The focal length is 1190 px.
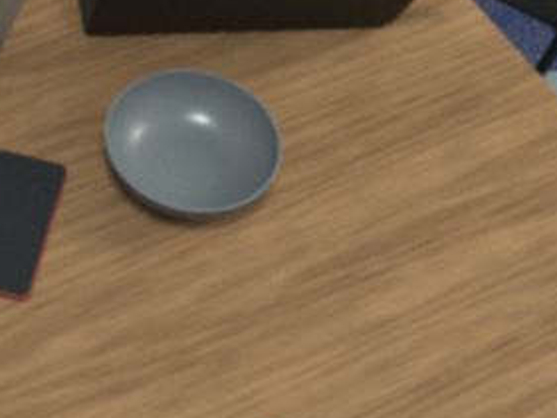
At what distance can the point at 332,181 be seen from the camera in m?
1.155

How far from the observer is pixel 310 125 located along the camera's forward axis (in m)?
1.188

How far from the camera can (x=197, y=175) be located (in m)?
1.118

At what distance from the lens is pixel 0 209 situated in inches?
41.04
